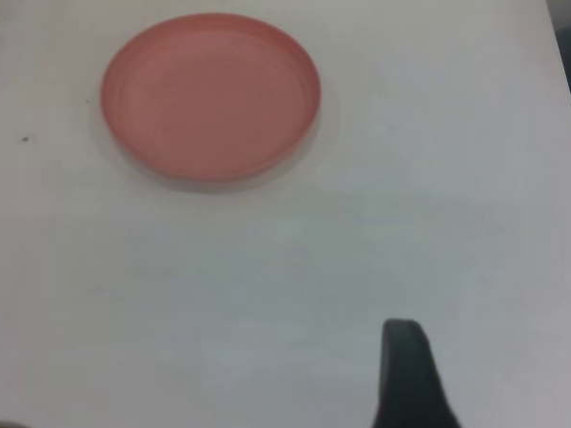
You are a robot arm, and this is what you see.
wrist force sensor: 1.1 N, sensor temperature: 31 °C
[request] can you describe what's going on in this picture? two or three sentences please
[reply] a round pinkish-red plate sits empty toward the upper left of a pale, whitish surface. a dark gripper finger pokes in from the bottom right, and a sliver of something dark shows at the bottom left corner. the rest of the surface is mostly bare.
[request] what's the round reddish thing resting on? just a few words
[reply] a pale, whitish tabletop
[request] Is the pink plate at x=211, y=96 farther from the camera than the point at x=242, y=261, or is it the other way around?
[reply] the pink plate at x=211, y=96
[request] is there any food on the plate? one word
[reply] no
[request] Measured from the camera, is the point at x=202, y=166 farther than the point at x=444, y=57?
[reply] no
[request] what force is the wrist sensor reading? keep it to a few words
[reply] 1.1 N
